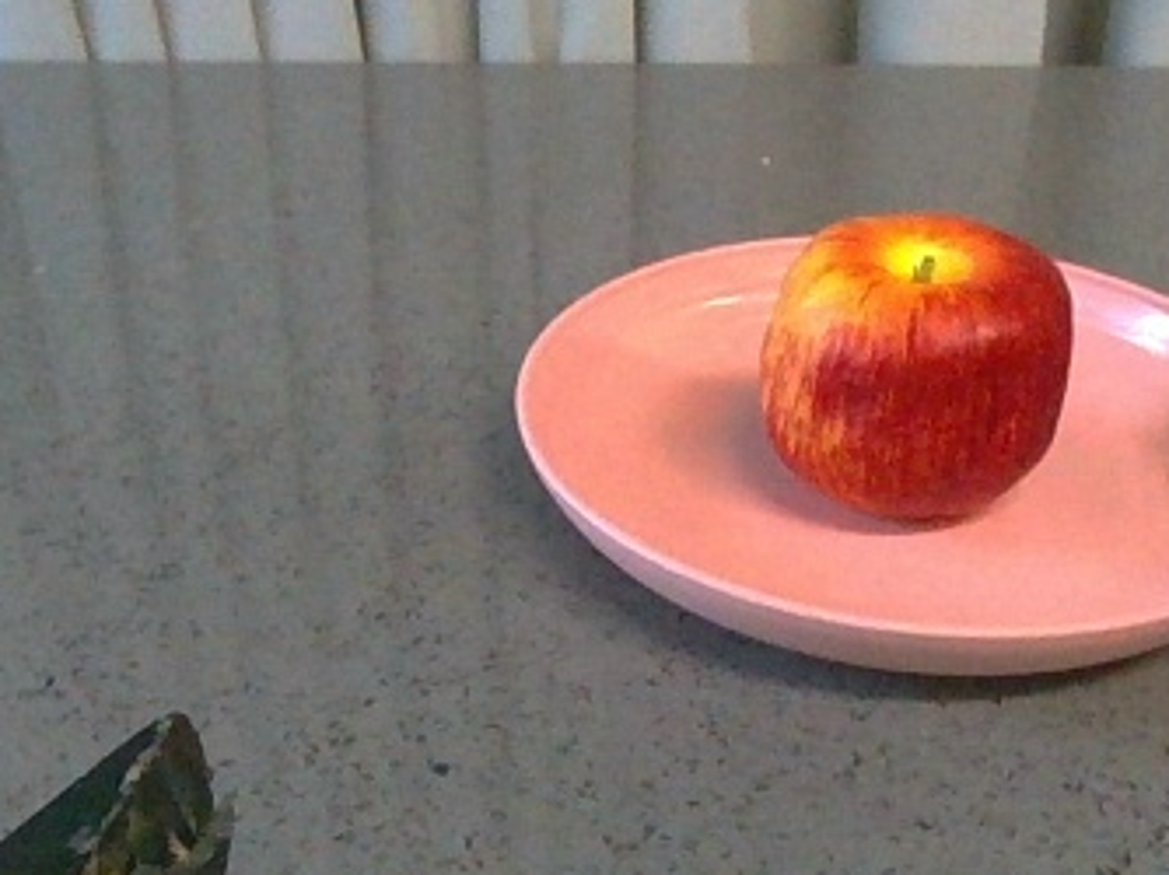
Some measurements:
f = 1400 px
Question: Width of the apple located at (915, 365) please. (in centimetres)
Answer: It's about 6.6 cm across.

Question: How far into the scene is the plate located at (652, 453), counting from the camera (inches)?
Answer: The depth is 14.0 in.

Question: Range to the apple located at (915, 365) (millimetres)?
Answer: Close to 294 mm.

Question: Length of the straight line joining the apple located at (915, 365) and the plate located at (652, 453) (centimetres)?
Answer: Approximately 8.5 cm.

